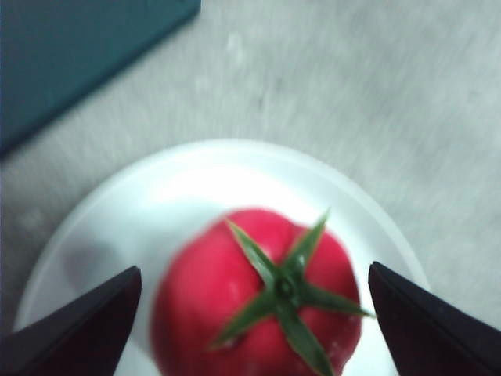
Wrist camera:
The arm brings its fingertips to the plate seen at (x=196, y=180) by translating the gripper 3.4 centimeters to the left, 0.6 centimeters up and 8.1 centimeters forward.
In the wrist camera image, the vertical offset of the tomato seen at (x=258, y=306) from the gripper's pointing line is 0.3 centimeters down.
